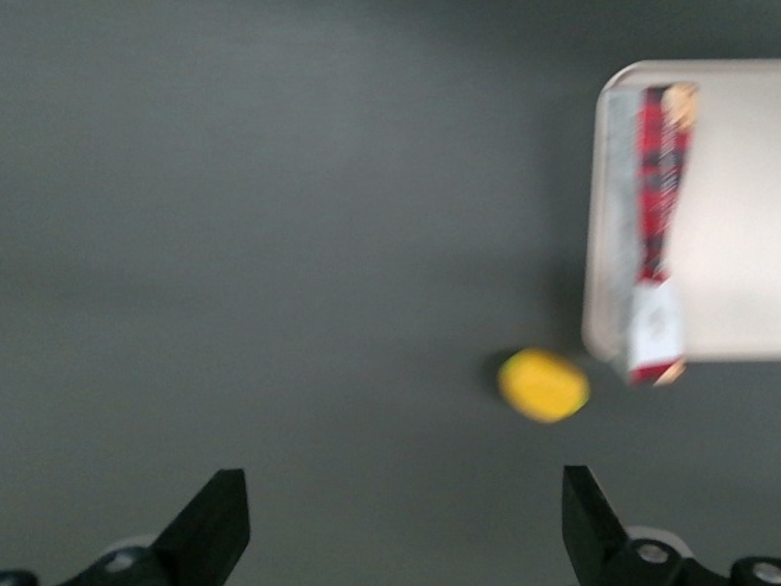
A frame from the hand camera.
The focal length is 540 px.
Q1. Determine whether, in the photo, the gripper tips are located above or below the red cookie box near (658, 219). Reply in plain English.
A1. In the photo, the gripper tips are below the red cookie box near (658, 219).

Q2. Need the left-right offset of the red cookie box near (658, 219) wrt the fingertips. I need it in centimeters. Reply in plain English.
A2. Relative to the jaws, the side-to-side position of the red cookie box near (658, 219) is 20.2 cm right.

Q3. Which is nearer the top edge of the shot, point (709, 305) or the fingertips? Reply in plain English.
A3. Point (709, 305) is closer to the top edge than the fingertips.

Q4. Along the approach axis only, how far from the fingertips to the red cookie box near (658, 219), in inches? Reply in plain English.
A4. The remaining forward travel before the fingers are even with the red cookie box near (658, 219) is 12.5 in.

